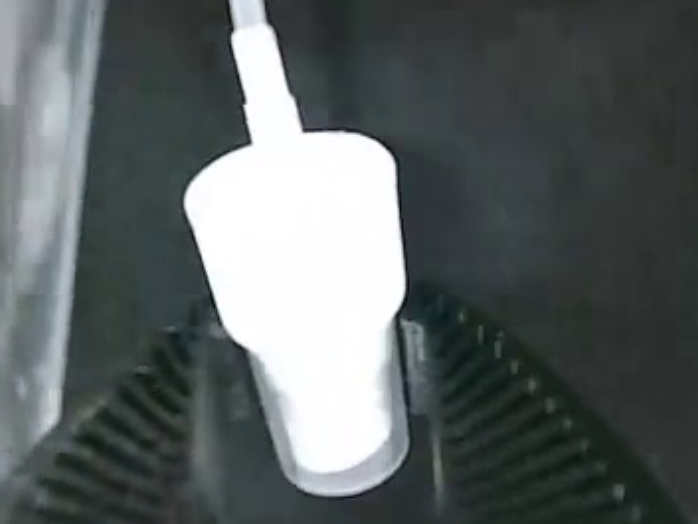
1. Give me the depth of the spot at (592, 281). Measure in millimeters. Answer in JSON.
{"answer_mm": 126}
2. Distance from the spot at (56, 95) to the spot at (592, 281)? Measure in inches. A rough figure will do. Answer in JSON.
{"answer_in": 3}
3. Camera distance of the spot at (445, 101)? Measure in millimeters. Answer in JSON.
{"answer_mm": 111}
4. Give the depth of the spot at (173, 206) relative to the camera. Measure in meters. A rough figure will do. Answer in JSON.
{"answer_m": 0.12}
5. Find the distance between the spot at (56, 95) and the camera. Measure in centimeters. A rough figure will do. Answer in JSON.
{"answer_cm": 11}
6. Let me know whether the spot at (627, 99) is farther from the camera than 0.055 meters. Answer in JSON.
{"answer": true}
